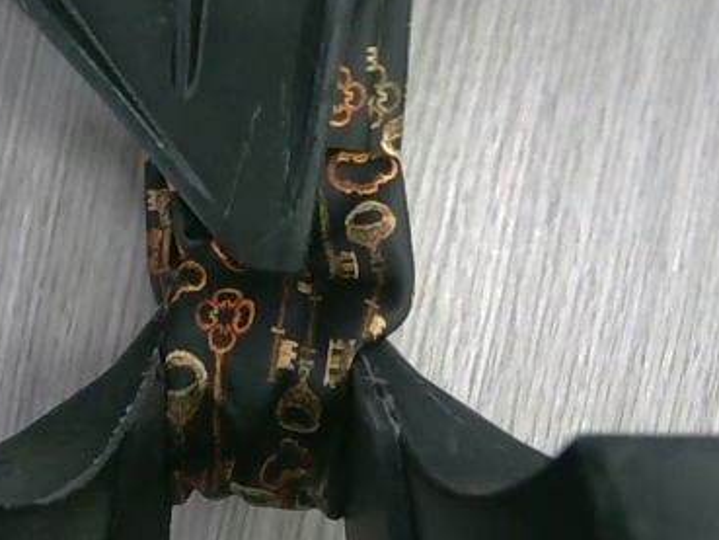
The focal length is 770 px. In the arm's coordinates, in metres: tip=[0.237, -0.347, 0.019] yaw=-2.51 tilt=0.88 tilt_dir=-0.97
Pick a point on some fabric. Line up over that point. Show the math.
Fabric: pixel (258, 346)
Spot straight below the gripper: (267, 328)
Offset right in the image: about -0.002 m
Offset up in the image: about 0.000 m
Image right, in the arm's axes = (cos(yaw), sin(yaw)) = (cos(-2.51), sin(-2.51)) = (-0.807, -0.590)
Image up, in the arm's axes = (-sin(yaw), cos(yaw)) = (0.590, -0.807)
Move = offset right * image right + offset up * image up = -0.002 * (-0.807, -0.590) + 0.000 * (0.590, -0.807) = (0.002, 0.001) m
New position = tip + move = (0.237, -0.347) + (0.002, 0.001) = (0.239, -0.346) m
Length of the move = sqrt(0.002^2 + 0.001^2) = 0.002 m
Lined up already (within 0.02 m)? 0.002 < 0.02, so yes
